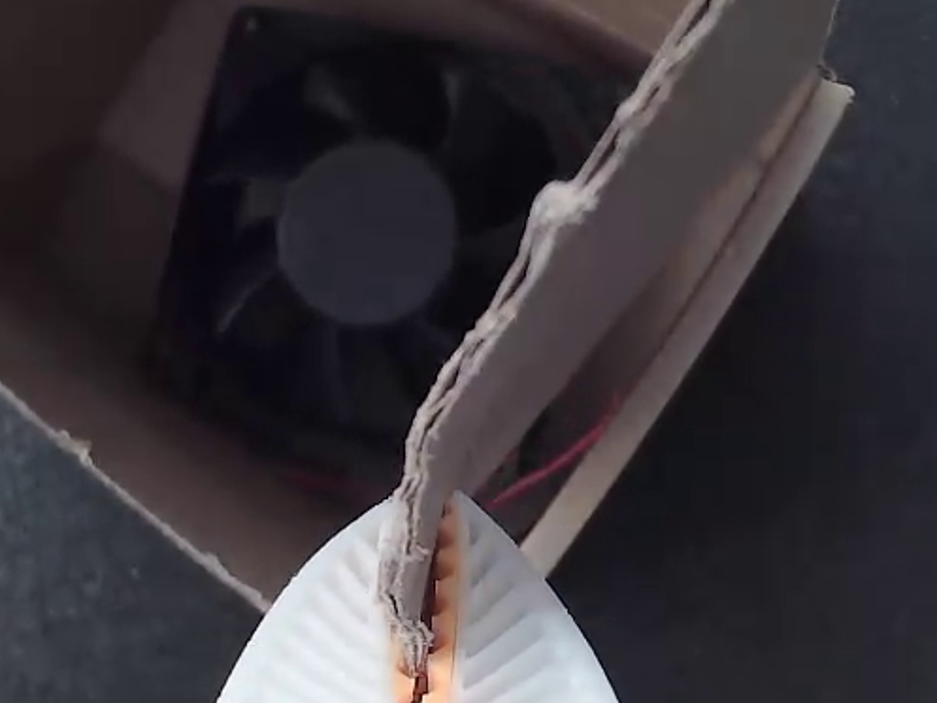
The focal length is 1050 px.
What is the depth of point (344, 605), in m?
0.122
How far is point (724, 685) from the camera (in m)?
0.234
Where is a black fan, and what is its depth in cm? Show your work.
Pixel: (370, 176)
Endpoints: (223, 397), (446, 45)
Apparent size = √((446 - 223)² + (397 - 45)²) = 417 px
True size ≈ 9.6 cm
Distance from the camera = focal length · true size / apparent size = 1050 · 9.6 / 417 = 24.2 cm
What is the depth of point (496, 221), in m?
0.226
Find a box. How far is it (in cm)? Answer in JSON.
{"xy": [6, 176], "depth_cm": 25.0}
